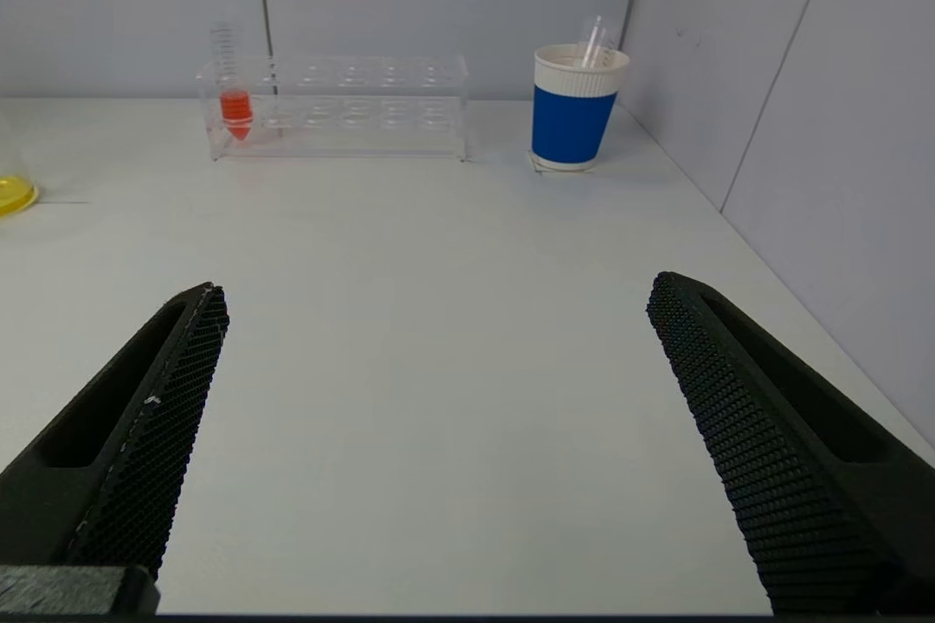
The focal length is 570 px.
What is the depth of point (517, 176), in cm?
49.5
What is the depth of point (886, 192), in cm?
29.7
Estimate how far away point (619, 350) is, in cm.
32.1
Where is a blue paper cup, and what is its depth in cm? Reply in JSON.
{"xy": [577, 92], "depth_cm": 45.2}
